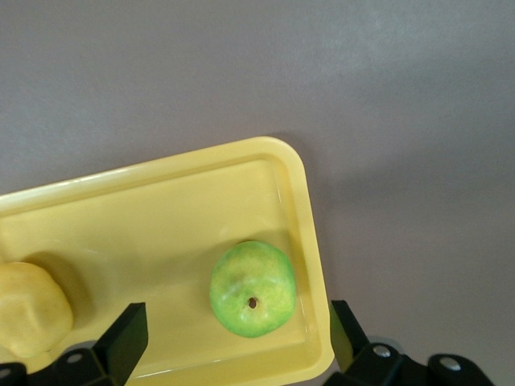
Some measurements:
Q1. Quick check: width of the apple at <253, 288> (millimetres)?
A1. roughly 72 mm

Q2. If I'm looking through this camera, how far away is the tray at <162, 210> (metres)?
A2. roughly 0.302 m

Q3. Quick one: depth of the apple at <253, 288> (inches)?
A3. roughly 10.0 in

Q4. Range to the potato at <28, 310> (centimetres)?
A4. roughly 27.0 cm

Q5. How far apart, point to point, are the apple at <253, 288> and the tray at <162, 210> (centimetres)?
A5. roughly 11.8 cm

